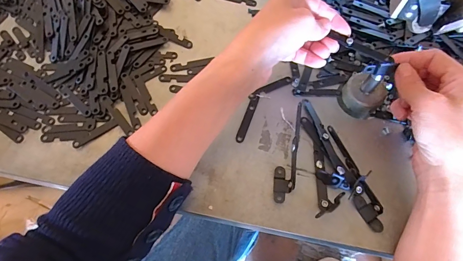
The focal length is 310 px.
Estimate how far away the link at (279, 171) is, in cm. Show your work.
Edge pixels: (298, 103), (290, 192)
Physical span ≈ 8.6 cm
Span in pixels = √((298 − 290)² + (192 − 103)²) = 89 px
Distance = focal length × physical span / span in pixels = 310 × 8.6 / 89 = 30.0 cm
